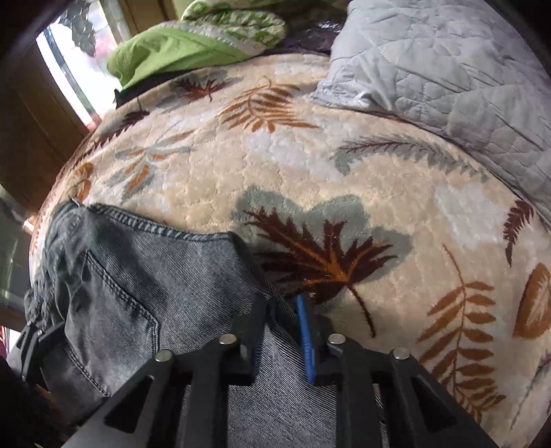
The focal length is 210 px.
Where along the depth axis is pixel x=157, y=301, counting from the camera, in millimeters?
About 126 mm.
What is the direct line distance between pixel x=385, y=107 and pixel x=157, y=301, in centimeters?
About 32.1 cm.
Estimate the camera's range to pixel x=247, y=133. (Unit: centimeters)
About 22.0 cm.
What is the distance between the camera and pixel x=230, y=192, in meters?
About 0.186 m.
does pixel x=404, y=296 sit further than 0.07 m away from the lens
Yes.
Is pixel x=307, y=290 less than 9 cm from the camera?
No.
